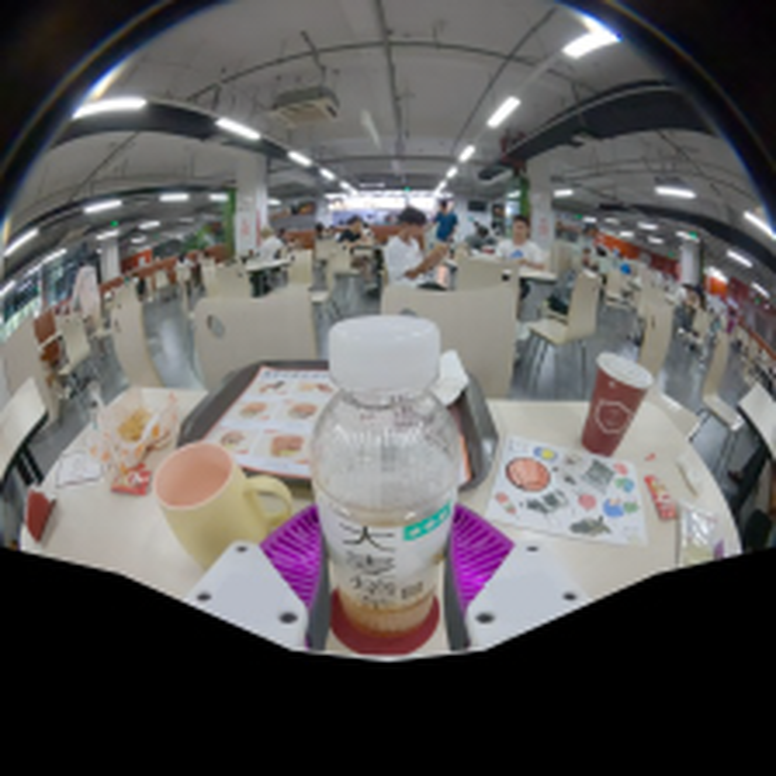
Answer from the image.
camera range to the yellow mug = 24.9 centimetres
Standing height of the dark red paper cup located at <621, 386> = 12.3 centimetres
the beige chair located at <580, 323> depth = 158.1 centimetres
